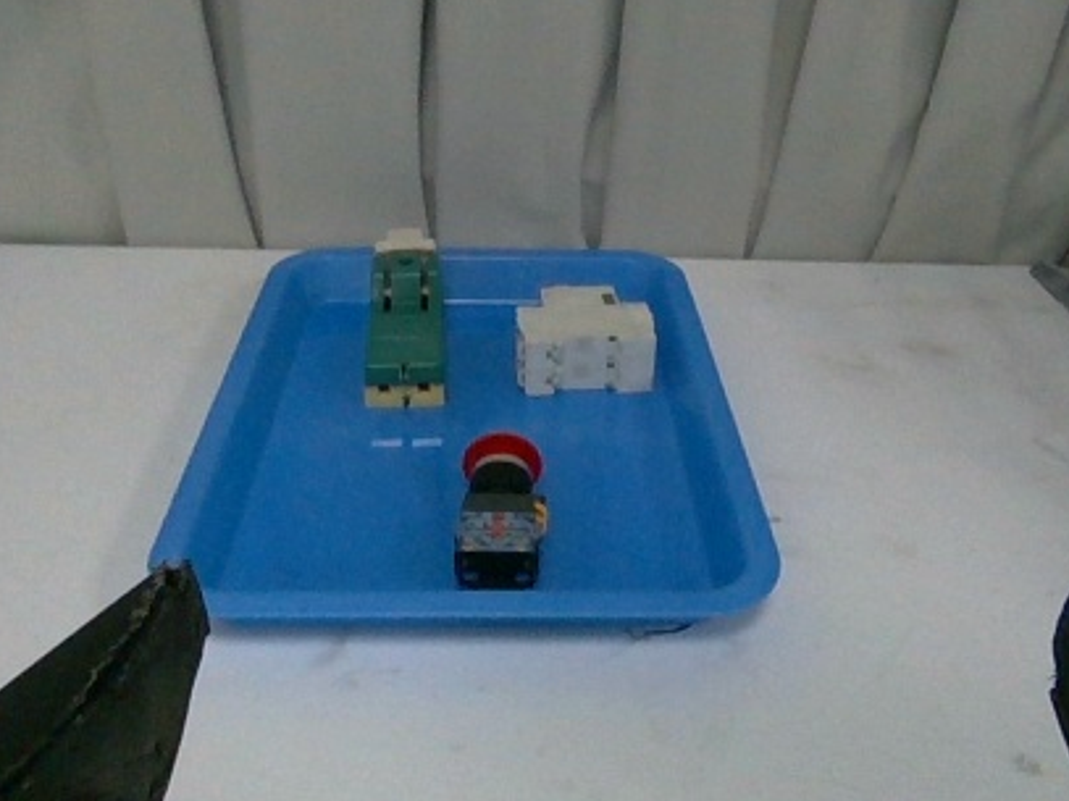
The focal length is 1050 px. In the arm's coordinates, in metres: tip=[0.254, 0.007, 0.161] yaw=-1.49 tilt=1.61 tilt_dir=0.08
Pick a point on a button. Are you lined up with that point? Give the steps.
Button: pixel (502, 513)
Where the gripper would land if lowered straight down: below the image
Error right in the image: about -0.008 m
Error up in the image: about 0.284 m
Image right, in the arm's axes = (cos(yaw), sin(yaw)) = (cos(-1.49), sin(-1.49)) = (0.081, -0.997)
Image up, in the arm's axes = (-sin(yaw), cos(yaw)) = (0.997, 0.081)
Move = error right * image right + error up * image up = -0.008 * (0.081, -0.997) + 0.284 * (0.997, 0.081) = (0.282, 0.031) m
Goal = tip + move = (0.254, 0.007) + (0.282, 0.031) = (0.536, 0.038) m
Length of the move = sqrt(0.282^2 + 0.031^2) = 0.284 m
Lined up (within 0.02 m)? 0.284 >= 0.02, so no
